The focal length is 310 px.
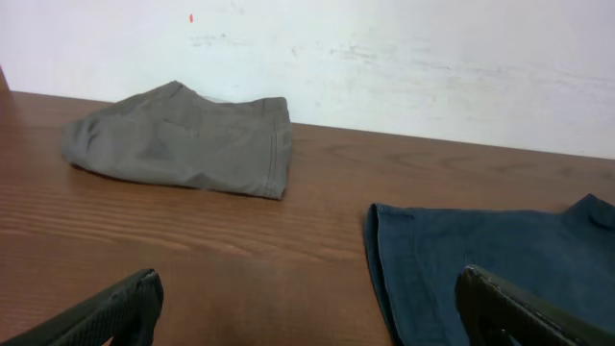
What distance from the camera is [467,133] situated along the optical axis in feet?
2.027

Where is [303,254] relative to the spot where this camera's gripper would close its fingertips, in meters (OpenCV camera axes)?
(-0.006, 0.050, 0.230)

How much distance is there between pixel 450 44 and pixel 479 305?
1.805 ft

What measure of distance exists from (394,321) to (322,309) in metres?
0.061

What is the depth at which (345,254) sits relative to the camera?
0.333 metres

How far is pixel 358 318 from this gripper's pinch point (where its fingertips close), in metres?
0.201

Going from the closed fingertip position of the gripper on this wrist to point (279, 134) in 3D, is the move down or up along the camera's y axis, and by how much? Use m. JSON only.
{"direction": "up", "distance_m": 0.092}

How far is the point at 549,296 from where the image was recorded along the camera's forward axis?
30.9 cm

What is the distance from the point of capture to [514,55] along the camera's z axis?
53.7 cm

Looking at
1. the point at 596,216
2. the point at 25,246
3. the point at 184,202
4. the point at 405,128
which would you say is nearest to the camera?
the point at 25,246

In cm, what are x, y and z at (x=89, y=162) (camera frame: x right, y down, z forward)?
(-26.2, -1.3, 36.9)

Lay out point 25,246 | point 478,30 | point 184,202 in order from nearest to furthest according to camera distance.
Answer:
point 25,246
point 184,202
point 478,30

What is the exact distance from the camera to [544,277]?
12.98 inches

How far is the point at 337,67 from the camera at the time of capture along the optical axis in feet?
1.804

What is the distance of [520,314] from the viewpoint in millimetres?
67

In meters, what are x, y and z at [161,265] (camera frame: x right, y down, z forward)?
(-0.138, 0.086, 0.290)

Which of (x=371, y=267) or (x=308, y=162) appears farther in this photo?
(x=308, y=162)

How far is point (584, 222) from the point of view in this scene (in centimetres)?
41.5

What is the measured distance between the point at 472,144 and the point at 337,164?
323 mm

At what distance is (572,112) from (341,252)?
57.4 cm

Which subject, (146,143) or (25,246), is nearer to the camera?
(25,246)

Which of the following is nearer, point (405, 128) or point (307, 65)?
point (307, 65)

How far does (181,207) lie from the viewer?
0.363 meters

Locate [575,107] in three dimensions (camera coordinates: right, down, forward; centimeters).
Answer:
(50.5, -12.7, 58.8)

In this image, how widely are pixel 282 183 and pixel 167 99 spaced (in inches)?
10.23

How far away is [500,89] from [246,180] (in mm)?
492

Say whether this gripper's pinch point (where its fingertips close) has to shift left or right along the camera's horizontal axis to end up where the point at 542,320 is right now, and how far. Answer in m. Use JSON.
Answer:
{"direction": "right", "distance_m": 0.048}
